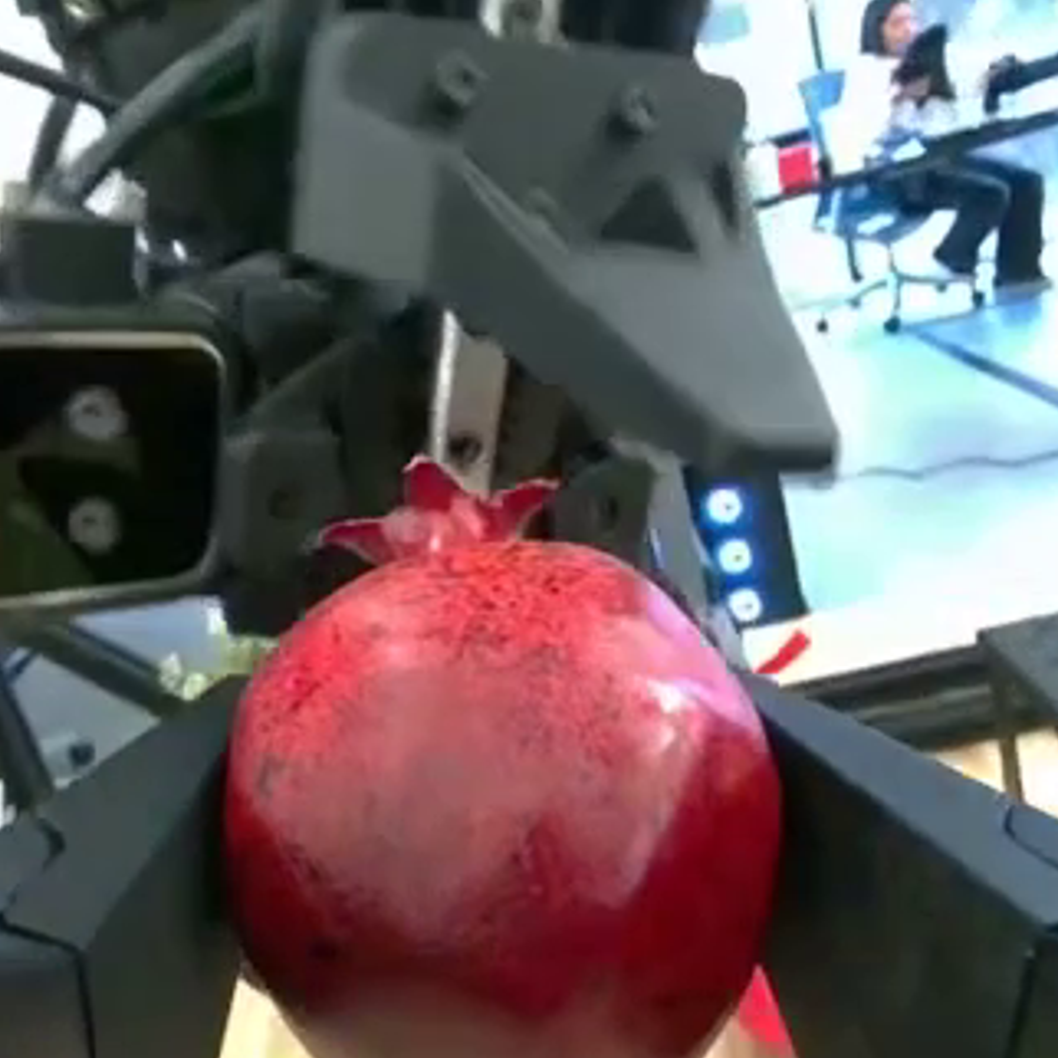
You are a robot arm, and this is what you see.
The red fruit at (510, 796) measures 4.3 cm across.
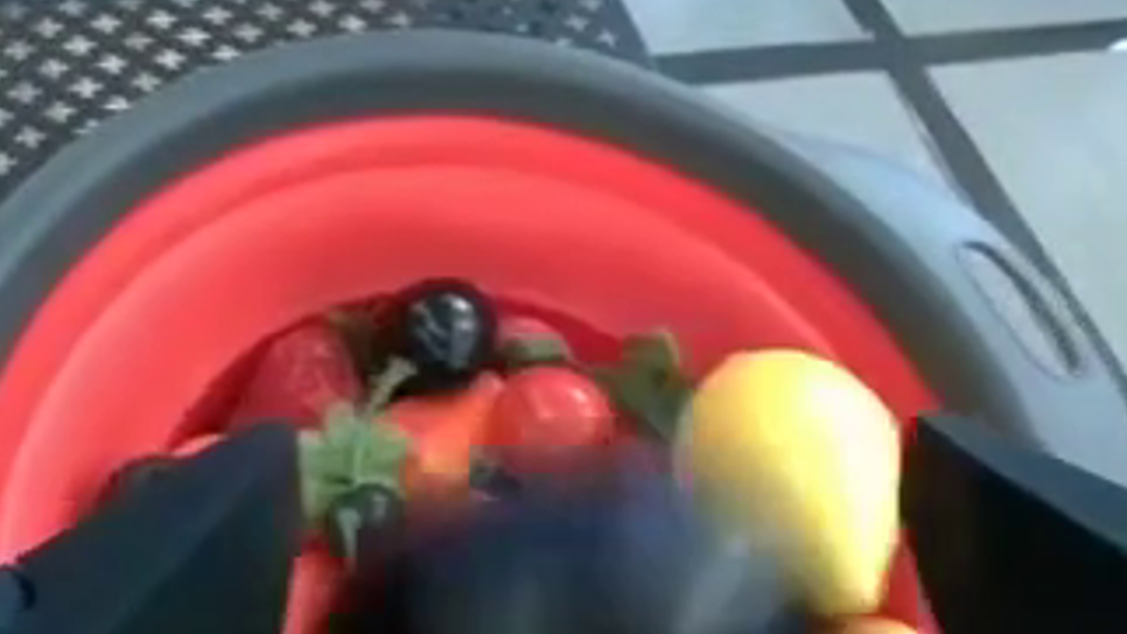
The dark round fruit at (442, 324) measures 2.4 cm across.
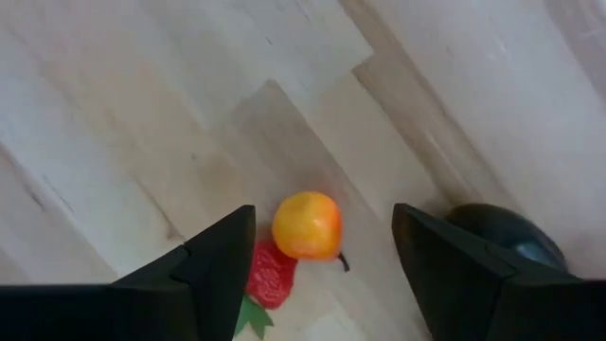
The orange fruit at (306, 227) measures 3.0 cm across.
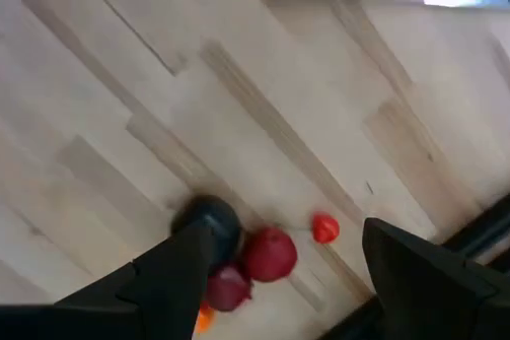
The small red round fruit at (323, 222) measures 2.3 cm across.
